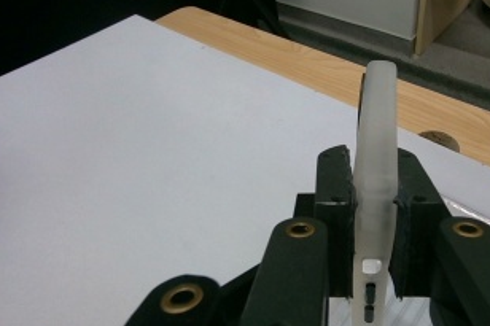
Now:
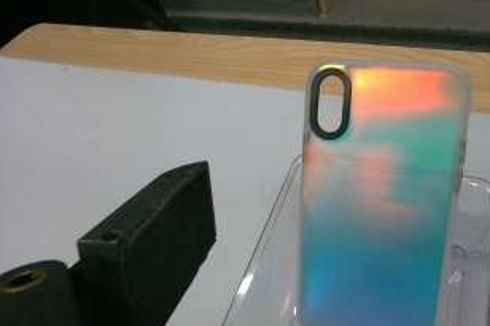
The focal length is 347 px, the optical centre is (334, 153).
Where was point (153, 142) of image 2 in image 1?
[252, 122]
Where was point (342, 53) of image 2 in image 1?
[422, 97]
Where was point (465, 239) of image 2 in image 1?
hidden
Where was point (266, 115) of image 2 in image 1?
[346, 129]
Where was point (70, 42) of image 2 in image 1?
[209, 26]
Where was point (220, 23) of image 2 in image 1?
[321, 37]
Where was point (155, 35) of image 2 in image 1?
[274, 39]
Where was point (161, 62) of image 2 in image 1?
[273, 62]
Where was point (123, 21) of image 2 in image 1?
[242, 15]
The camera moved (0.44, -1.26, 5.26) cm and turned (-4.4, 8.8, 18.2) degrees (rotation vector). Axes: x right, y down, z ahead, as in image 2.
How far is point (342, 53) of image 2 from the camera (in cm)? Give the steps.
Same point in image 1: (422, 97)
Lens distortion: small
Corrected for the turn = (422, 97) rotated by (4.4, -8.8, -18.2) degrees = (343, 55)
Disparity in y = 55 − 53 = 2 px, too small to triangulate
Estimated depth ≈ 36.2 cm
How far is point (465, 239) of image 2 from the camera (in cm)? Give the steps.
Same point in image 1: hidden, so can't triangulate
Estimated depth ≈ 21.0 cm
